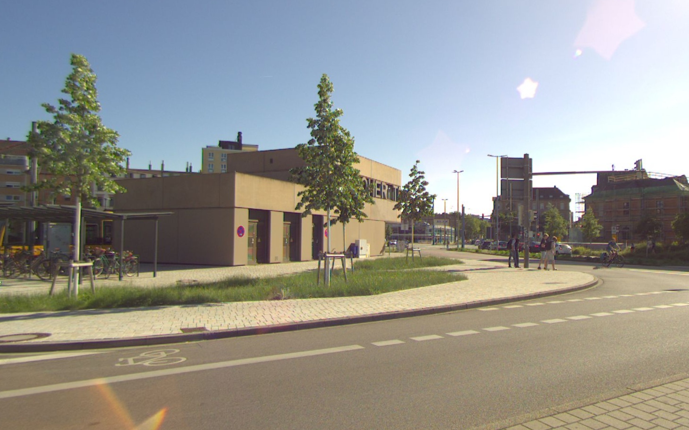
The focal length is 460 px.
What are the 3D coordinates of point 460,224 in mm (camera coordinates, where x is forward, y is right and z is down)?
(74737, 19024, 1455)

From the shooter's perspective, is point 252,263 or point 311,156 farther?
point 252,263

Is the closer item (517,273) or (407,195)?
(517,273)

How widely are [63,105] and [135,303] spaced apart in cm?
517

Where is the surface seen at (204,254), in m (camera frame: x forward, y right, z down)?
(24.48, -7.11, 1.96)

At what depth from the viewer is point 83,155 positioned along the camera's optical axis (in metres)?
11.9

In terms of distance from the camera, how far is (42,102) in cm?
1152

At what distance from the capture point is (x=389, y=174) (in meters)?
41.0

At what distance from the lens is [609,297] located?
34.6 feet

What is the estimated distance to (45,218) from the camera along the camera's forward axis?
2037cm

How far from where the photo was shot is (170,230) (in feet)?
84.1

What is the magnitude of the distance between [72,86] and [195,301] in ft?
20.0

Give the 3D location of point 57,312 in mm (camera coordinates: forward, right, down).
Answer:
(9471, -5542, 1832)

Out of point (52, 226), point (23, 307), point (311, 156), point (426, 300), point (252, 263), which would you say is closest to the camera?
point (426, 300)

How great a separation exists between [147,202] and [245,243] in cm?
627

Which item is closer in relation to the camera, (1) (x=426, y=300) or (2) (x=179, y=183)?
(1) (x=426, y=300)

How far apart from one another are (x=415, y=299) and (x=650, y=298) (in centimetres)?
549

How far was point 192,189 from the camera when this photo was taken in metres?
25.0

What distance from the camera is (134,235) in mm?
27013

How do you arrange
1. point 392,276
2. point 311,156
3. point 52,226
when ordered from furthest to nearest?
point 52,226 > point 392,276 > point 311,156

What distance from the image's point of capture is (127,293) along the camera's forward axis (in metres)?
11.5

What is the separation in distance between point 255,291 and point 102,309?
344 cm

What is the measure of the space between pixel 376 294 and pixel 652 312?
5906 millimetres
